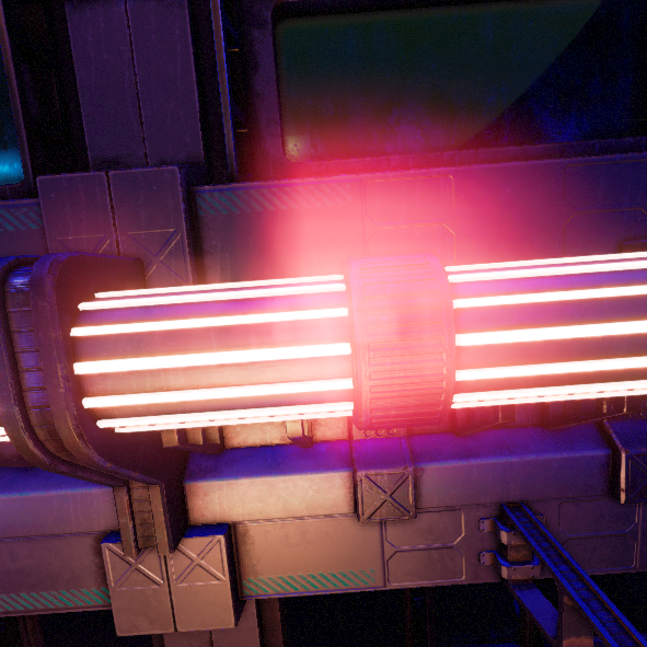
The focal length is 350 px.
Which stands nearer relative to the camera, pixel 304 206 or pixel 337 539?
pixel 304 206

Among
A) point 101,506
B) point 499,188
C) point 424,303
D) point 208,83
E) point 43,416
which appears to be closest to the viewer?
point 424,303

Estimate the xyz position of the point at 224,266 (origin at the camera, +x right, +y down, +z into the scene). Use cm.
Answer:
(-65, -38, 233)

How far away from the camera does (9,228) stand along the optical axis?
231 centimetres

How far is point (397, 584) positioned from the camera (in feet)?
8.60

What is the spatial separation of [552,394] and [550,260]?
0.65m

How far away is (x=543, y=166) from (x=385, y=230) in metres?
1.08

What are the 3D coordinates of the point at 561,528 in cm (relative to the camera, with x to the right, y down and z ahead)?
(176, 152, 256)

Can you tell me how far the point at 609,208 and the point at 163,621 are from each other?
4.19 metres

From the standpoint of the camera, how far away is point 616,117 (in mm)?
2885

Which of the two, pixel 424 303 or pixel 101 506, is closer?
pixel 424 303

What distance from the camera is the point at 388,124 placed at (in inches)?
114

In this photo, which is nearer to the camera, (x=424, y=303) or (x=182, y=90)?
(x=424, y=303)

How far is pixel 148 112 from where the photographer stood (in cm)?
261

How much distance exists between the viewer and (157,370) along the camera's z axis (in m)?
1.56

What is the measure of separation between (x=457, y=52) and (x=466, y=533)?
374 centimetres

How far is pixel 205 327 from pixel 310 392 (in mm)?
550

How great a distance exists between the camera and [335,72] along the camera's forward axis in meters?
2.85

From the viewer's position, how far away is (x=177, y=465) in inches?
96.4

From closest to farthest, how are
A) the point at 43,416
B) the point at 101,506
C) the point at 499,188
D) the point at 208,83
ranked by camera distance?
1. the point at 43,416
2. the point at 499,188
3. the point at 101,506
4. the point at 208,83

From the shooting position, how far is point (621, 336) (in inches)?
60.4

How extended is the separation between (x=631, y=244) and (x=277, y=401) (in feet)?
7.89

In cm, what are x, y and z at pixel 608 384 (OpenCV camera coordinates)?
(133, 29, 163)
